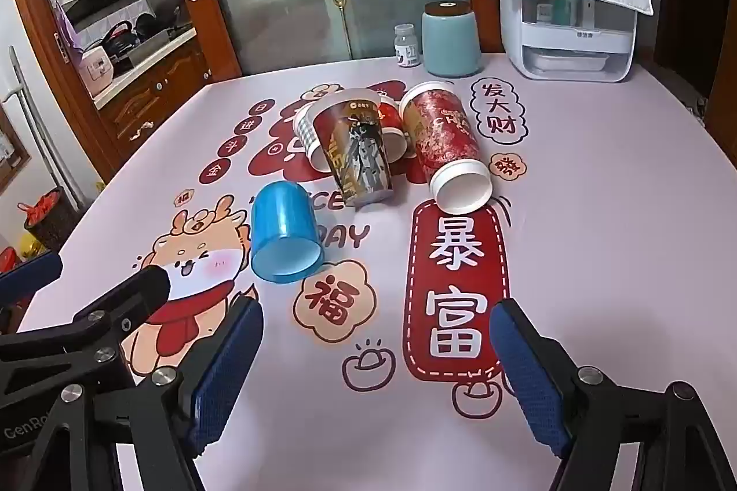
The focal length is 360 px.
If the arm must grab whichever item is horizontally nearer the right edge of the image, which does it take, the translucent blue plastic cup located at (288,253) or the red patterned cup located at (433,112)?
the red patterned cup

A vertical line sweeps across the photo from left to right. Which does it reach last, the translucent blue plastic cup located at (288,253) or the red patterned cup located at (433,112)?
the red patterned cup

